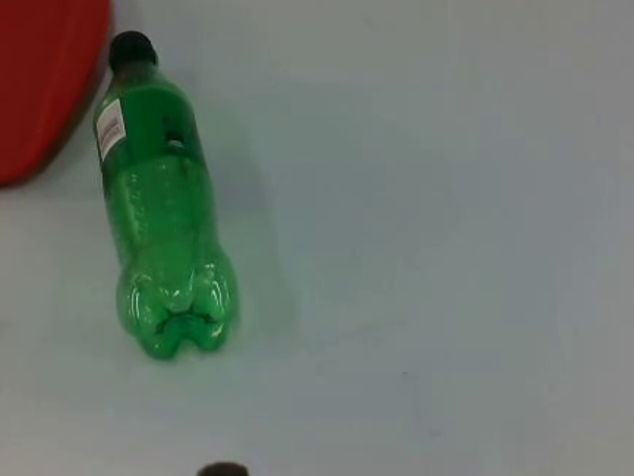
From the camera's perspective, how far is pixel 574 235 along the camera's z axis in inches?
21.04

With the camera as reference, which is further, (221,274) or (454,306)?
(454,306)

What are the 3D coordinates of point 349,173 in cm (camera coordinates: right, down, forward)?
(2.0, -4.1, 56.8)

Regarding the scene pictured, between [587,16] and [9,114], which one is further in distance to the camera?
[587,16]

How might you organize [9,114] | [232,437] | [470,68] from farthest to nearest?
[470,68] > [9,114] > [232,437]

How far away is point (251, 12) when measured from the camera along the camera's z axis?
684mm

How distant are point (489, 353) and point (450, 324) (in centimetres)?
2.7

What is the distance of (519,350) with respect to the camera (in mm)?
477

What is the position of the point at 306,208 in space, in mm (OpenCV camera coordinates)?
(-6, -18, 547)

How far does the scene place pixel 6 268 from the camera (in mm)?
511

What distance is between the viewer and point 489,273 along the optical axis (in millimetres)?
514

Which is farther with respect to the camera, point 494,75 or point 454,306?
point 494,75

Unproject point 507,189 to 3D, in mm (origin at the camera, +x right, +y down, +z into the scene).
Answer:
(118, -30, 559)

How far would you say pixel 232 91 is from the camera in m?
0.621

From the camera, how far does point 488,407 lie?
45.4 centimetres

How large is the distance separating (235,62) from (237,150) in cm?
9.2

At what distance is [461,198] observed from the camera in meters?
0.554

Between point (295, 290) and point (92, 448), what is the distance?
141 mm

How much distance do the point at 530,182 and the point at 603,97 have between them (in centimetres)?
10.3

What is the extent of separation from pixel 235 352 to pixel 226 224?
94 millimetres

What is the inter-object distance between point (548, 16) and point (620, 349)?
0.302 meters

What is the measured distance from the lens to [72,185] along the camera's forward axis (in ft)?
1.832

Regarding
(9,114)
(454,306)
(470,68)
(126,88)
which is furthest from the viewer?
(470,68)
